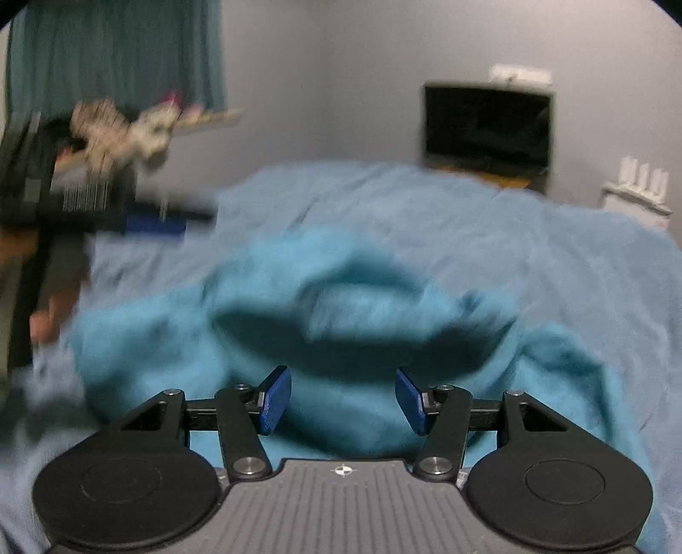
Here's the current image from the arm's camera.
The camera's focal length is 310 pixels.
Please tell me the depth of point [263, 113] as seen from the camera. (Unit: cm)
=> 208.1 centimetres
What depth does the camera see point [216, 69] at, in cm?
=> 167.0 centimetres
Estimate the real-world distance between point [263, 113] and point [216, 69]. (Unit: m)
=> 0.527 metres
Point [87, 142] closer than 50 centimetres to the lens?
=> no
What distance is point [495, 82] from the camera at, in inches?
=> 57.4 inches
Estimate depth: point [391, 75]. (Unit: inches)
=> 73.9 inches
